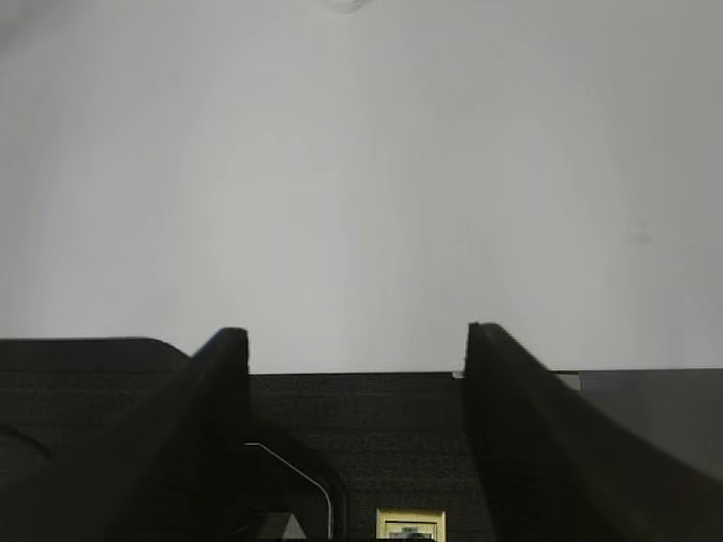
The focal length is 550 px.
<question>Please report the distance between the lens and point 552,208.
a) 4.4 inches
b) 10.1 inches
c) 6.6 inches
d) 15.4 inches</question>
<answer>d</answer>
<question>How much distance separates the camera from point 521,506?
a) 3.4 inches
b) 6.2 inches</question>
<answer>a</answer>
<question>What's the distance between point 8,156 and point 656,171?
a) 28.9 inches
b) 17.5 inches
c) 6.4 inches
d) 10.6 inches</question>
<answer>b</answer>
<question>Checking: how far is point 656,171 from my camera right now?
a) 15.7 inches
b) 9.3 inches
c) 26.3 inches</question>
<answer>a</answer>
<question>camera to point 536,16 distance pls
a) 7.8 inches
b) 16.3 inches</question>
<answer>b</answer>
<question>Give an estimate of the distance between point 536,16 and point 200,391.
a) 16.1 inches
b) 8.7 inches</question>
<answer>a</answer>
<question>Figure out the depth difference between point 122,168 and the closer point 200,391
a) 24.3 inches
b) 11.2 inches
c) 5.1 inches
d) 53.1 inches</question>
<answer>b</answer>
